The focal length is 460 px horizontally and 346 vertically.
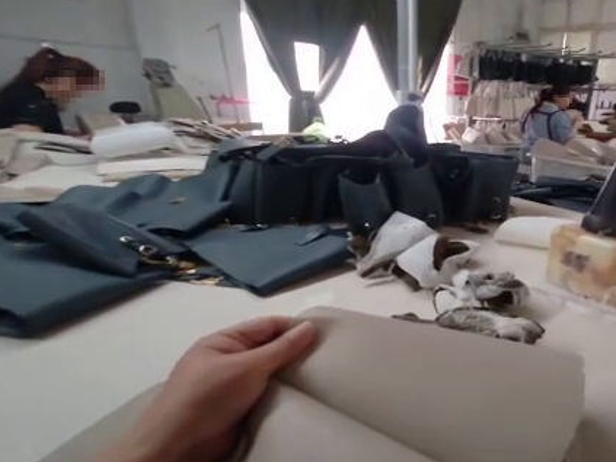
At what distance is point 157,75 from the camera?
5006 millimetres

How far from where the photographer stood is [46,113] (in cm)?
259.9

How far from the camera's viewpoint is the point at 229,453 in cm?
28.2

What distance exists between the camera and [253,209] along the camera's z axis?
0.99 meters

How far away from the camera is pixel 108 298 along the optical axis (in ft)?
2.22

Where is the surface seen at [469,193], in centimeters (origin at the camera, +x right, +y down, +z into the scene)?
(33.2, -10.3, 93.2)

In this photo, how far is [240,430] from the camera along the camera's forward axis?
292mm

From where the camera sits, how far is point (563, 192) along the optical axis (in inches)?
50.02

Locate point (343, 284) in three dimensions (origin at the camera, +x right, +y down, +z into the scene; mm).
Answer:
(52, 98, 674)

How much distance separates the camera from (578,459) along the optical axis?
0.32 meters

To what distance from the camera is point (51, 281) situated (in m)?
0.68

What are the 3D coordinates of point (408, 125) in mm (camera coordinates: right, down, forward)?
(196, -282, 908)
